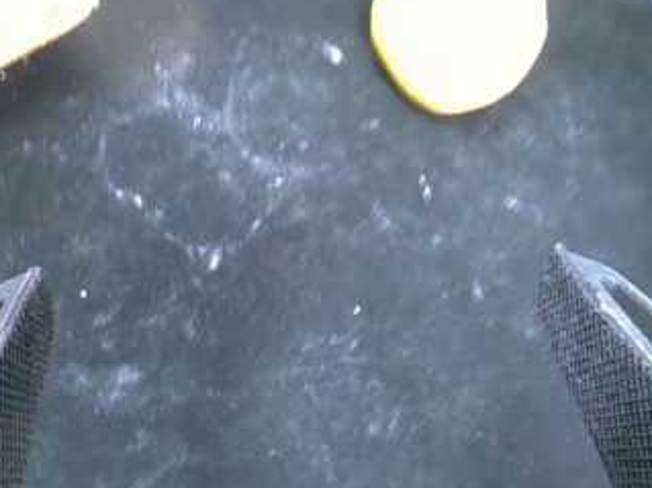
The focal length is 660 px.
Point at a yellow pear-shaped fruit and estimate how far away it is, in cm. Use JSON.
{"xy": [456, 17], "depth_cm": 26.0}
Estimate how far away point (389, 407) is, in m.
0.251
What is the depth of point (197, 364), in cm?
23.7
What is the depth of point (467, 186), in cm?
29.0
